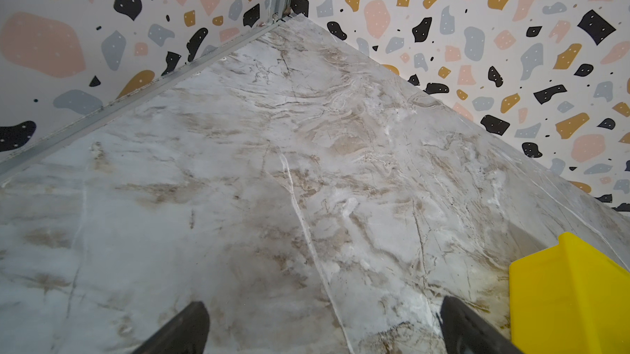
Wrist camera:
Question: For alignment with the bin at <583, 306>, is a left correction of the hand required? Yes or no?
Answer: no

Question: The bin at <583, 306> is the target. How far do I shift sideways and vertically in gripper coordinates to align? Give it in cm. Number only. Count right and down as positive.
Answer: 21.7, 9.2

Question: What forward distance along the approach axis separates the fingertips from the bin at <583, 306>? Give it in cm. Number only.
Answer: 6.8

